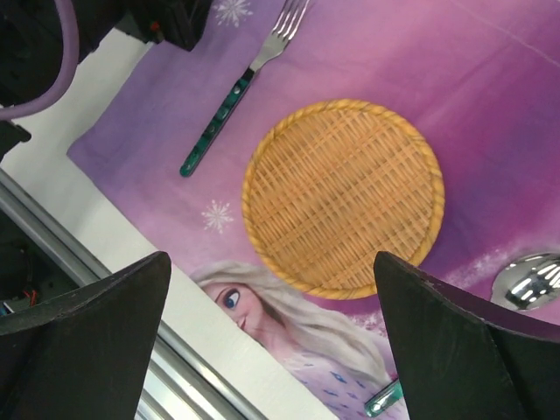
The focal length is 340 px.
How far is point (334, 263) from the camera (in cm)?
31.1
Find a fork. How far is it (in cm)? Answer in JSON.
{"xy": [241, 87], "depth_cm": 34.6}
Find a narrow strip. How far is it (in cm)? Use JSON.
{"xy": [96, 219], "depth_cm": 37.9}
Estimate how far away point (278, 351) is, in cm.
32.5
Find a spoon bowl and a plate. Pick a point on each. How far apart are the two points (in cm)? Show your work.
Spoon bowl: at (529, 282), depth: about 27.3 cm
Plate: at (343, 197), depth: about 31.9 cm
Gap in the image plane: about 15.9 cm
Depth gap = 31.9 - 27.3 = 4.6 cm
Distance = sqrt(gap in the image plane^2 + depth gap^2) = sqrt(15.9^2 + 4.6^2) = 16.6 cm
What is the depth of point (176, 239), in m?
0.353
